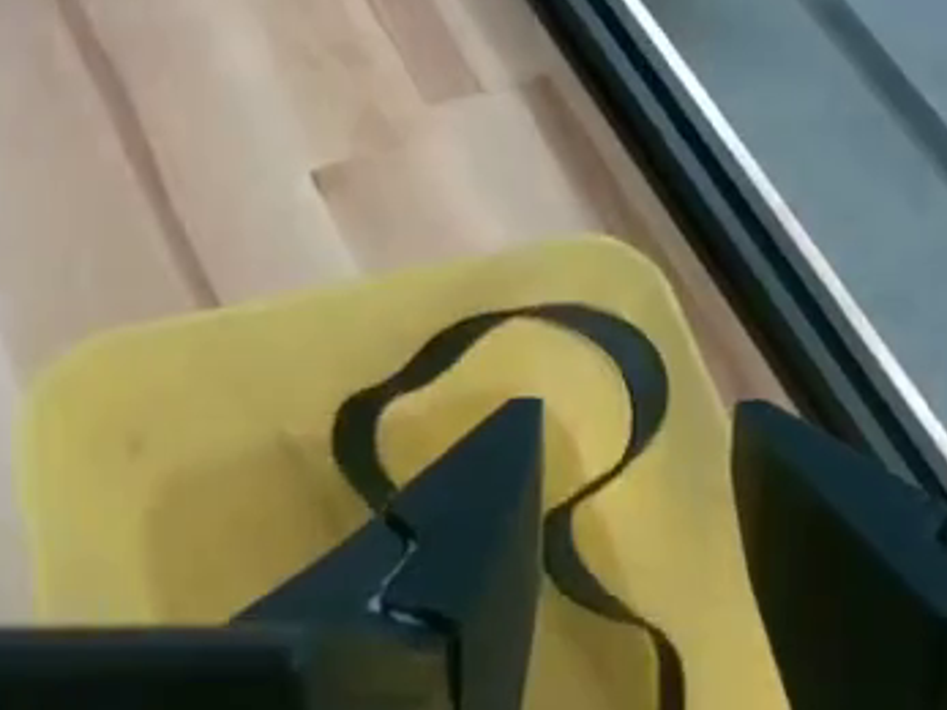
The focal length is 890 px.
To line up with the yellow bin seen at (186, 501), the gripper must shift left.
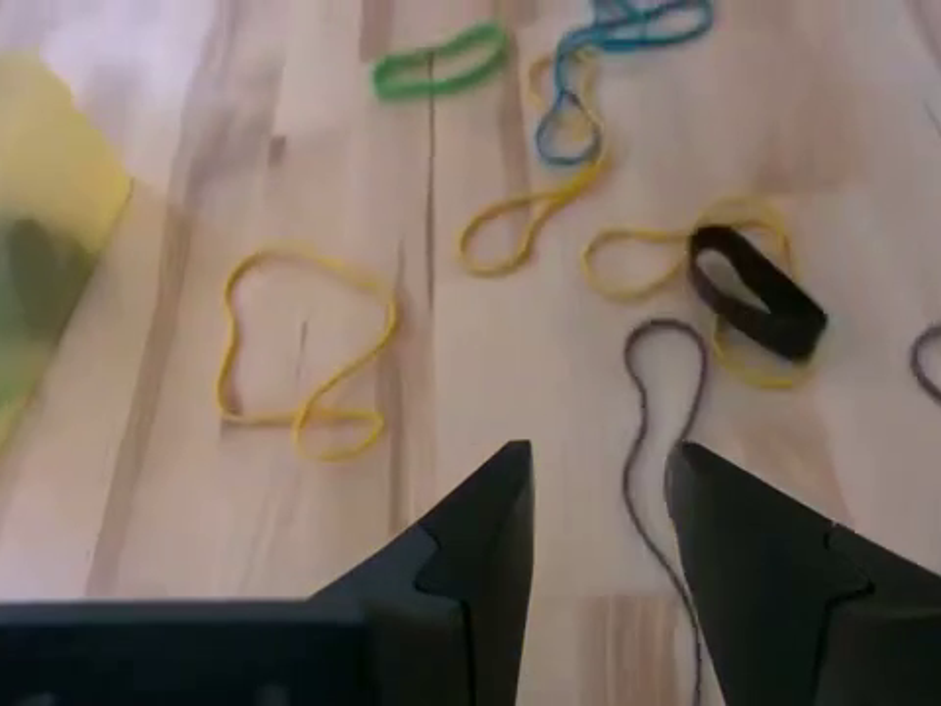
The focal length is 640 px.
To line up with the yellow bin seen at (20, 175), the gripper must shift left.
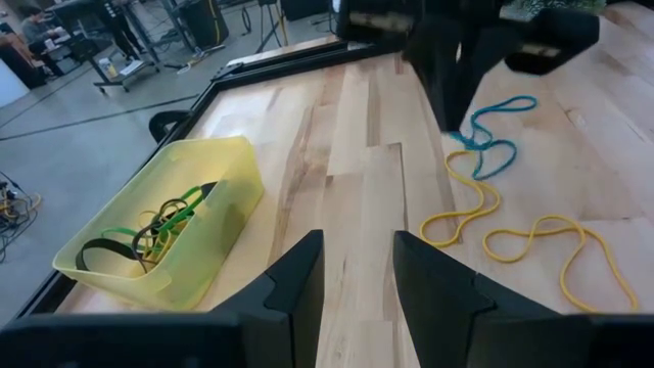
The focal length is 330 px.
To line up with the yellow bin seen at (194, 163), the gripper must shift left.
